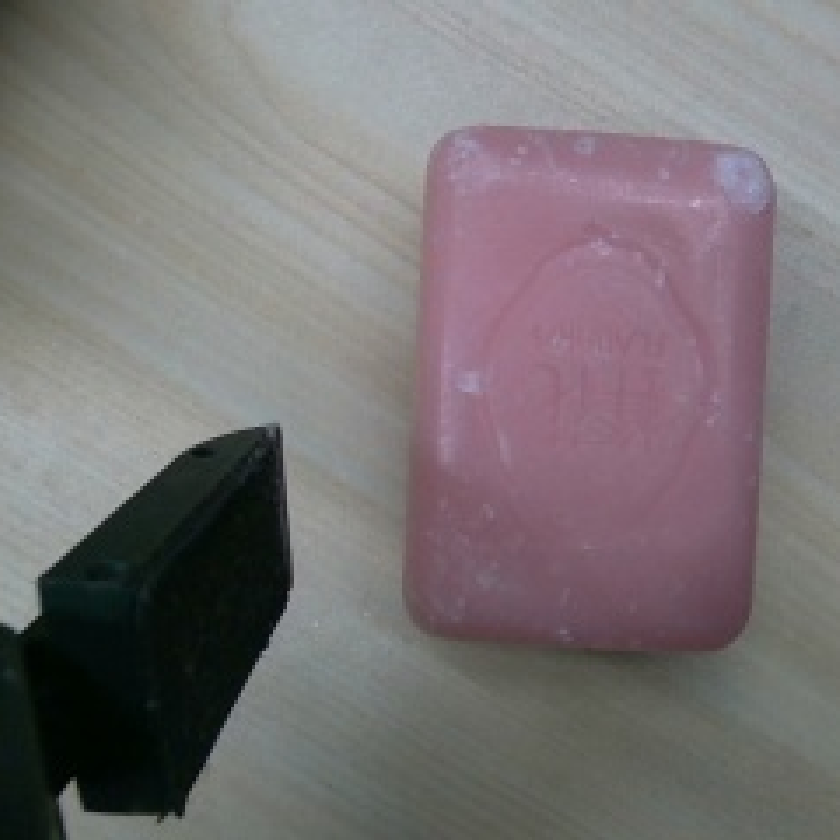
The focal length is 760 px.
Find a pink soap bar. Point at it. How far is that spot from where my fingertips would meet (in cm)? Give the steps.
Where the fingertips would meet: at (573, 463), depth ≈ 11.2 cm
Pink soap bar: at (586, 383), depth ≈ 11.4 cm
Forward = object depth − fingertip depth = 11.4 − 11.2 = 0.2 cm
Right of the fingertips ≈ 0.2 cm
Down from the fingertips ≈ -1.2 cm
Distance = √(forward² + right² + down²) = √(0.2² + 0.2² + (-1.2)²) = 1.2 cm
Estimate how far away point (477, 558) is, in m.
0.11
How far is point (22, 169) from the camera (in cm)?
13.6
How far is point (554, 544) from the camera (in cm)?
11.4
